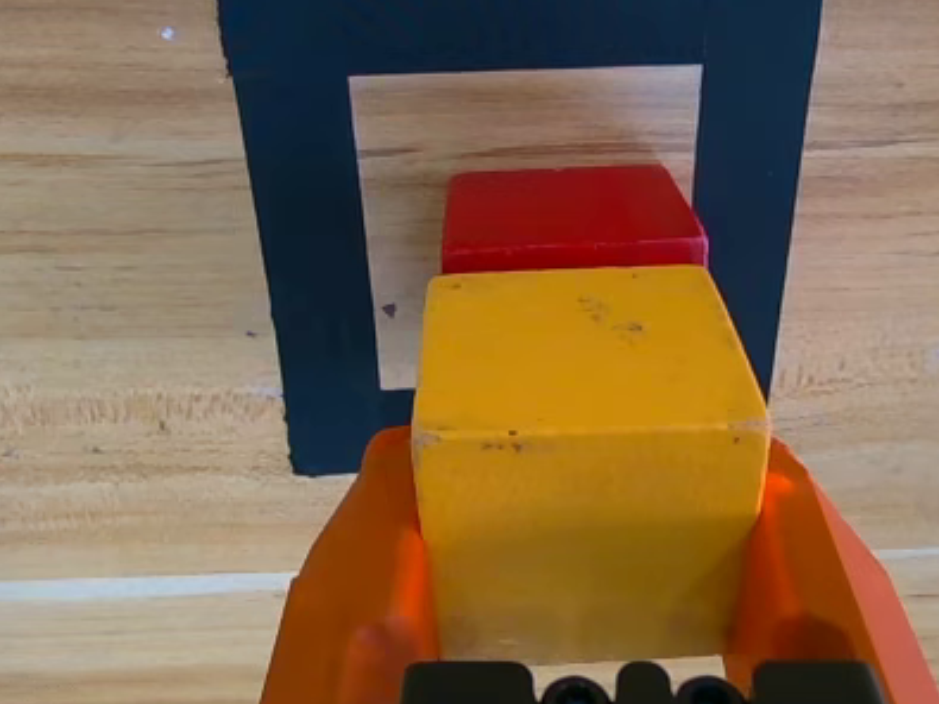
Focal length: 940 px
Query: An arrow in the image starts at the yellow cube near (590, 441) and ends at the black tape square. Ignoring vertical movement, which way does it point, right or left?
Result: Left
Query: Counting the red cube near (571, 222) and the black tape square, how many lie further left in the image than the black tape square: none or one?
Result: None
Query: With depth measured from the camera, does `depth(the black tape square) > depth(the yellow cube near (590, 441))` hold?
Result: Yes
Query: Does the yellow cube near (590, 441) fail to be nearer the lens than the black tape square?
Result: No
